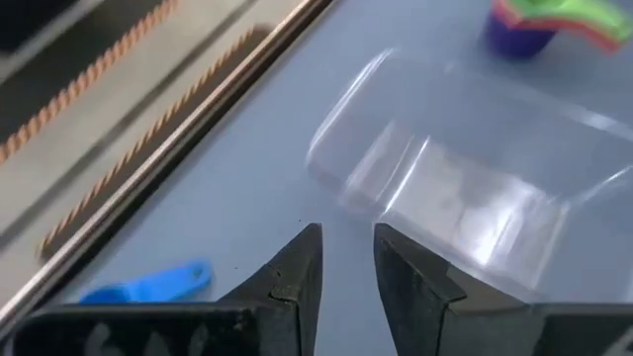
The range from the camera to the blue cup at pixel (148,283) is 31.7 centimeters.
In this image, the depth of point (583,186) is roughly 33.0 centimeters.
Point (241,134) has a depth from the camera of 40.8 centimeters.
From the camera's viewpoint, the closer of point (518,161) and point (268,103) is point (518,161).
The segment joining point (583,186) and the blue cup at pixel (148,283) has a length of 45.6 centimeters.
The Euclidean distance from point (173,253) to point (518,161) measures 39.3 centimeters.
Point (173,253) is at a depth of 34.9 centimeters.
The distance from the camera to point (217,228) is 35.6 centimeters.
